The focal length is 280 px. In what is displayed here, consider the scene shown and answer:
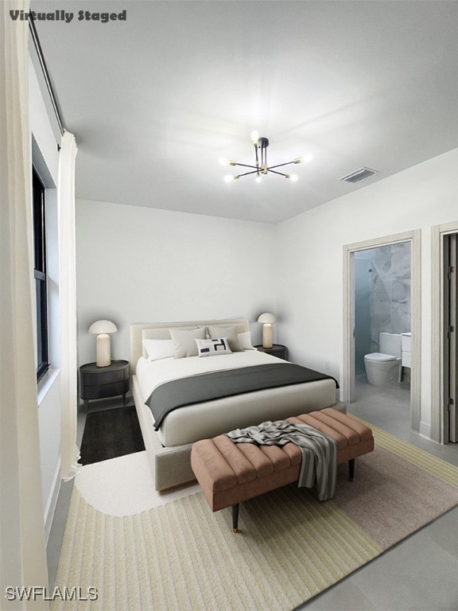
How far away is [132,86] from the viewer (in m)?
1.74

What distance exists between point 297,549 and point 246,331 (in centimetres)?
326

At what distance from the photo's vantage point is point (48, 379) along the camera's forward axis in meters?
2.10

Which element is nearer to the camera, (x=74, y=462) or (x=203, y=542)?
(x=203, y=542)

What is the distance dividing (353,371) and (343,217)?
2.05m

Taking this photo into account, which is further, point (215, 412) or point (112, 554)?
point (215, 412)

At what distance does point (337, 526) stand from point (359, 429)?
664mm

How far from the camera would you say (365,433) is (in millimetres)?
2129

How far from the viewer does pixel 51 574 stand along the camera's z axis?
1.45m

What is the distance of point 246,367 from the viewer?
3.18 m

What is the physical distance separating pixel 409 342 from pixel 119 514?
14.4ft

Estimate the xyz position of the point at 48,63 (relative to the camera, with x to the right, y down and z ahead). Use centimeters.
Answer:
(-101, -135, 156)

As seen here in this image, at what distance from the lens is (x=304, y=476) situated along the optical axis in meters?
1.85

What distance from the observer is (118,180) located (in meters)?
3.17

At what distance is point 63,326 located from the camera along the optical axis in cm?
218

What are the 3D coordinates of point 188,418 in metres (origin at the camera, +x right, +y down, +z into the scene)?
(-0.32, 0.87, 2.17)

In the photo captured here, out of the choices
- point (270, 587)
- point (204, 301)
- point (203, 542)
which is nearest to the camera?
point (270, 587)

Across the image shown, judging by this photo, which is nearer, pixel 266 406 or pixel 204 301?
pixel 266 406

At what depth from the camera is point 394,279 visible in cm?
494

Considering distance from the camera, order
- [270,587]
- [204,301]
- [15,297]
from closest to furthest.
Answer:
[15,297] < [270,587] < [204,301]

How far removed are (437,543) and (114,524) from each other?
198 cm

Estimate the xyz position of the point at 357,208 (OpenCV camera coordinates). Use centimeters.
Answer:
(161, -121, 351)

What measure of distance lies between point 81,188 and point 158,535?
3548mm
